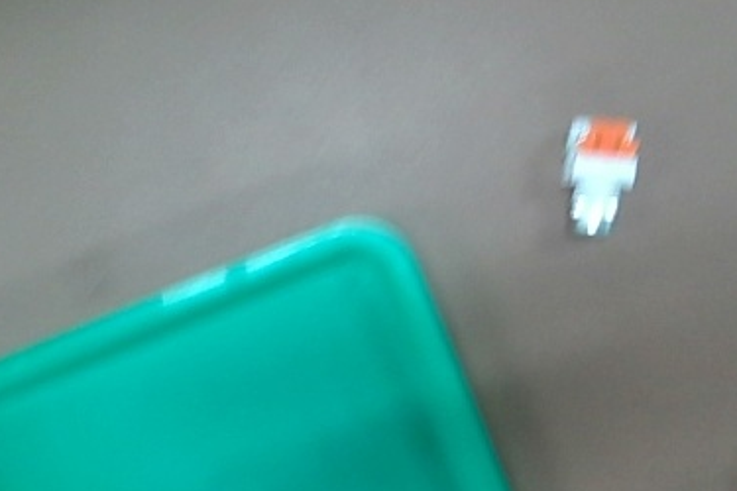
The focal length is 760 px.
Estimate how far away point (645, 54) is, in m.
0.459
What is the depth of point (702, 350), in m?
0.487
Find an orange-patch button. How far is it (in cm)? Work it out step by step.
Location: (600, 167)
Edges: (594, 235), (604, 118)
Apparent size = sqrt((604 - 594)**2 + (235 - 118)**2) = 117 px
True size ~ 7.0 cm
Distance = focal length * true size / apparent size = 760 * 7.0 / 117 = 45.5 cm
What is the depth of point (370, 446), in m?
0.483
